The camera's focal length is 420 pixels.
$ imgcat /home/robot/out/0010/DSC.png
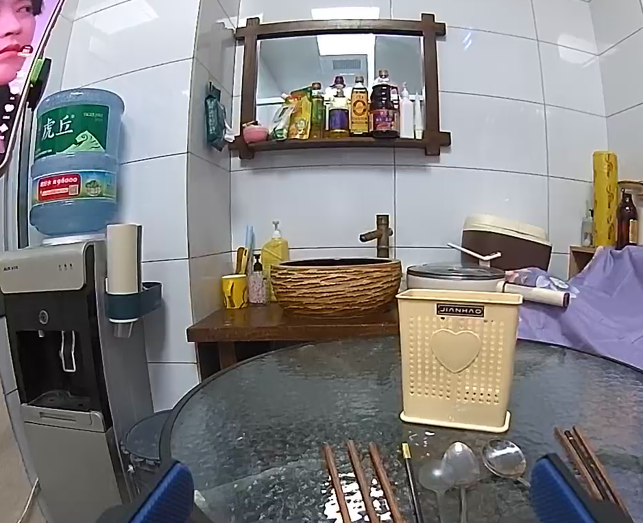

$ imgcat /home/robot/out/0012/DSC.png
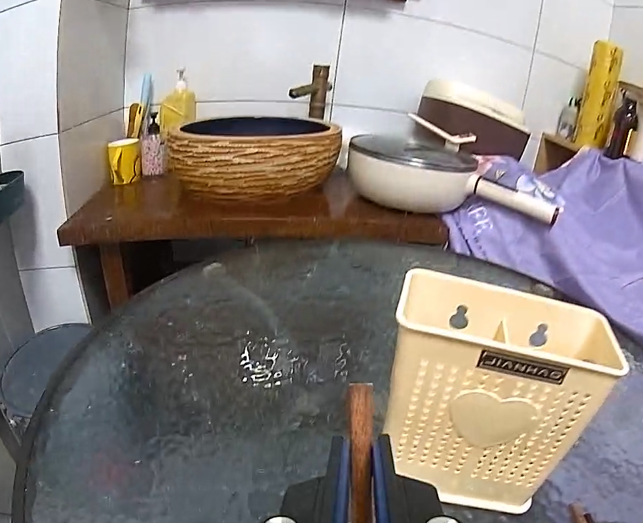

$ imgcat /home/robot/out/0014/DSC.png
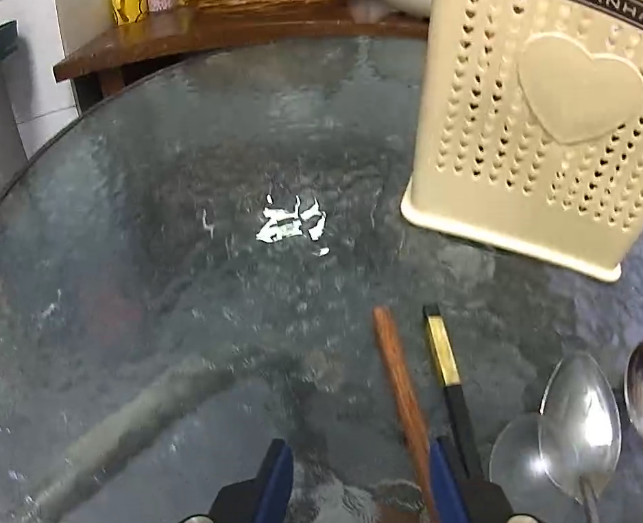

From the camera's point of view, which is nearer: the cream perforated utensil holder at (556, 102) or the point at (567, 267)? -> cream perforated utensil holder at (556, 102)
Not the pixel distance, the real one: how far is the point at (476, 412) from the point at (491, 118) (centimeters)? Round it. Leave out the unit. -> 13
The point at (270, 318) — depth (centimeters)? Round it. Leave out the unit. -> 18
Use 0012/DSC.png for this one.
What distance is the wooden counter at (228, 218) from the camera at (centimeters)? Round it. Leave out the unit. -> 78
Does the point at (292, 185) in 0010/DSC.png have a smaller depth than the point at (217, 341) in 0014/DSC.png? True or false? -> false
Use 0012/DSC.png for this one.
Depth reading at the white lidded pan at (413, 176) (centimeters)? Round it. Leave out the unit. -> 80
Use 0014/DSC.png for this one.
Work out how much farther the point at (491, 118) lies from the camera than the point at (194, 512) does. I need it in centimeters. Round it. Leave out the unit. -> 5
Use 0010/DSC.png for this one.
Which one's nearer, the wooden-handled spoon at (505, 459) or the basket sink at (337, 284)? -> wooden-handled spoon
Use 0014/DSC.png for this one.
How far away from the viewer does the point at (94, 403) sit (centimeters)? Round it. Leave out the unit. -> 15
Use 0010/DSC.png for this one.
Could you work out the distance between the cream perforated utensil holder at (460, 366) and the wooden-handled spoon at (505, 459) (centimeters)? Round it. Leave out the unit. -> 13
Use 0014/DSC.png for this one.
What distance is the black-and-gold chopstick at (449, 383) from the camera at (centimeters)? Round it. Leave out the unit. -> 15
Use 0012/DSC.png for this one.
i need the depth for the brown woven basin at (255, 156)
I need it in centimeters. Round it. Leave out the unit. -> 77
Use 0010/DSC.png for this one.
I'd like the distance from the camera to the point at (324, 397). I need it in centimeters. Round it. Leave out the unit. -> 59
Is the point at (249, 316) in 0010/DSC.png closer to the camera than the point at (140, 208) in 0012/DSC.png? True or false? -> false
